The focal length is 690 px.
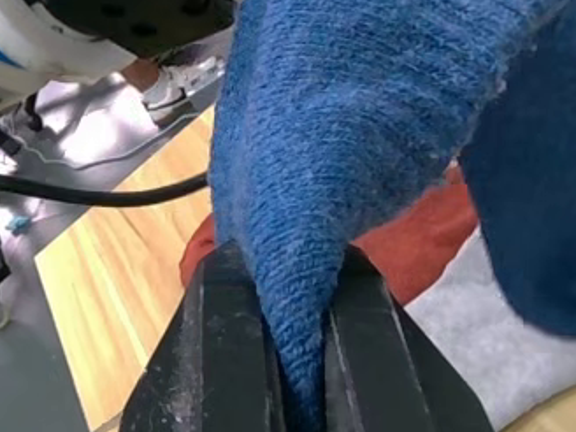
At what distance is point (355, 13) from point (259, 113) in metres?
0.017

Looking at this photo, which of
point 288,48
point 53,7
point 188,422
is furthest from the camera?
point 53,7

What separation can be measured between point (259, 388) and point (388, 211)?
0.093 feet

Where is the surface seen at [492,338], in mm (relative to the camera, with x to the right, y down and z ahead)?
(103, 61, 364)

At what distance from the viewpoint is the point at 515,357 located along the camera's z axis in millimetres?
351

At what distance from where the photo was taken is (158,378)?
0.068 meters

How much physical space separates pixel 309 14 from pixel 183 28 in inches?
3.53

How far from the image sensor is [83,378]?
49.9 cm

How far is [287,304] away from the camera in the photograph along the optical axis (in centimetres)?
7.3

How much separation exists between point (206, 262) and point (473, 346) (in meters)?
0.306

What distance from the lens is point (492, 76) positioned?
0.083 meters

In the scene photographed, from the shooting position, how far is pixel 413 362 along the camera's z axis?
71mm

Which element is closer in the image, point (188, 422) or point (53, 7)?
point (188, 422)

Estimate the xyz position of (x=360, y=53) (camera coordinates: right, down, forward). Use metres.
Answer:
(0.009, -0.019, 0.082)

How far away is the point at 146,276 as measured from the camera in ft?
1.771

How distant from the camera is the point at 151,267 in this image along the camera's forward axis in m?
0.547

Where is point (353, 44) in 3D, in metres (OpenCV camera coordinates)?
(0.008, -0.021, 0.083)

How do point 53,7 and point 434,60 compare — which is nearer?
point 434,60

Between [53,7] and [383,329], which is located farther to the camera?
[53,7]

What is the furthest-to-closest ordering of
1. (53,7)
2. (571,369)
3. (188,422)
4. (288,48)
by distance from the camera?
1. (571,369)
2. (53,7)
3. (288,48)
4. (188,422)

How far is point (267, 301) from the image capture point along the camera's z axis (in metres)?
0.074

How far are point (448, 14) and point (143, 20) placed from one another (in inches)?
3.86

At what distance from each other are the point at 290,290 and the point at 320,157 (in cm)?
1.5
